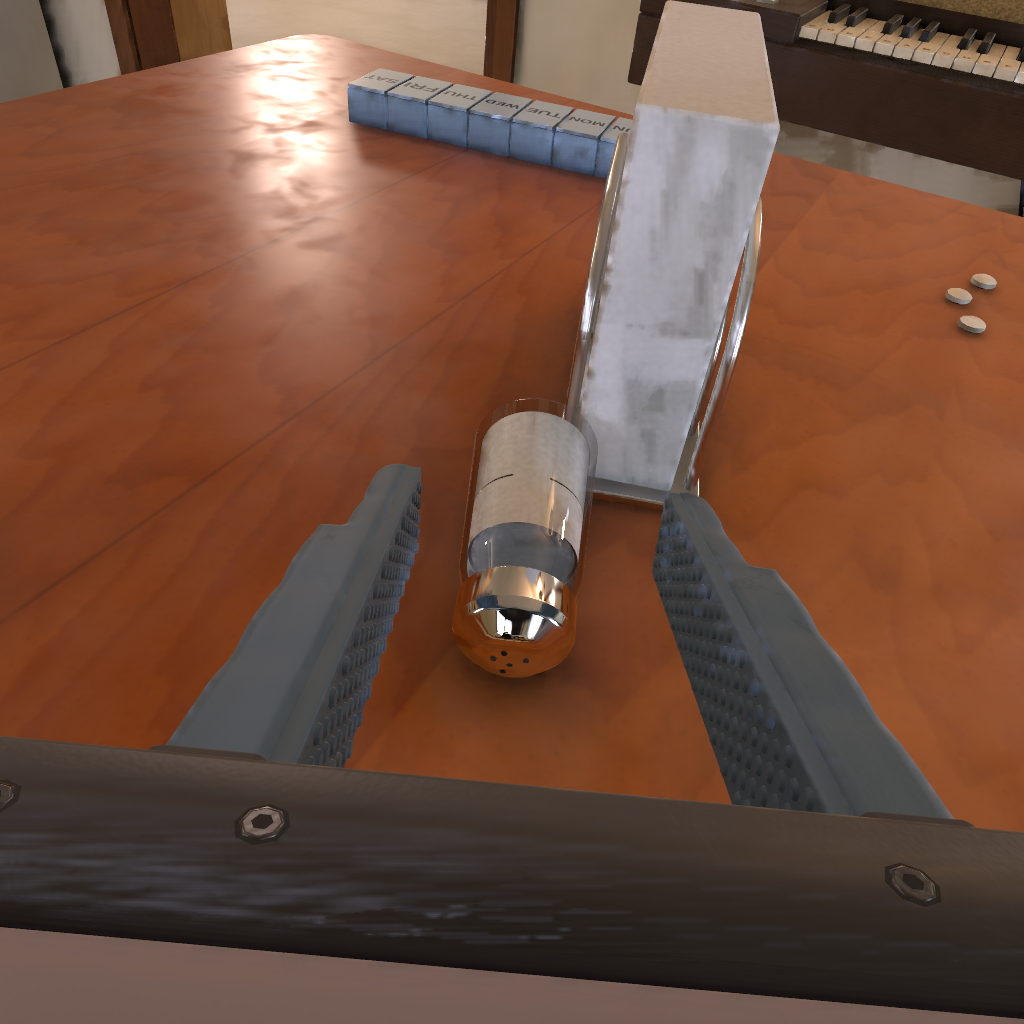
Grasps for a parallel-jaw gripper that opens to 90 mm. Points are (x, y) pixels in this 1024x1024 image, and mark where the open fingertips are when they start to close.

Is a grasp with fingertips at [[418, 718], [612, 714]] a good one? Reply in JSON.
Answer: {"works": false, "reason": "slips"}

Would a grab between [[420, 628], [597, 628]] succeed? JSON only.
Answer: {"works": true}

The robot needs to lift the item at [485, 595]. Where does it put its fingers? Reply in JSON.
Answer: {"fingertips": [[372, 619], [652, 658]]}

